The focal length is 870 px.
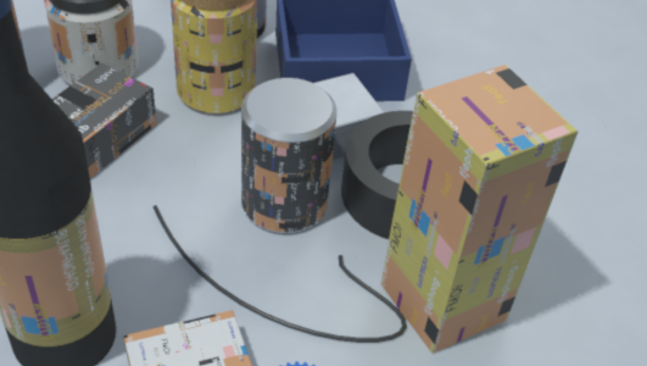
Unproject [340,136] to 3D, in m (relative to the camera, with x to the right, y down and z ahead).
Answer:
(0.015, -0.041, 0.773)

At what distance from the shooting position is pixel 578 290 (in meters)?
0.703

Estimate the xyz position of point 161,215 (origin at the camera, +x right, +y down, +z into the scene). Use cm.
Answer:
(-13.6, 2.7, 72.5)

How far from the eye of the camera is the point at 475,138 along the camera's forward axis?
1.728 ft

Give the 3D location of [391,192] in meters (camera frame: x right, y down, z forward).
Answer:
(0.055, 0.007, 0.699)

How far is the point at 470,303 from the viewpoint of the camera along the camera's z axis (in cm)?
62.4

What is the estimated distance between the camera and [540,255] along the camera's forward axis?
727mm

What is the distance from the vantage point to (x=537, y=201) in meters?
0.573

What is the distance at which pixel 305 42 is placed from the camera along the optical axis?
91.0cm

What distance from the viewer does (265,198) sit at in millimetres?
695

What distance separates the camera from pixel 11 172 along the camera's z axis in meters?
0.476

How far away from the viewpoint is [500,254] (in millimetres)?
596

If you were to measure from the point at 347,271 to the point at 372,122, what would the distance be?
0.458 ft
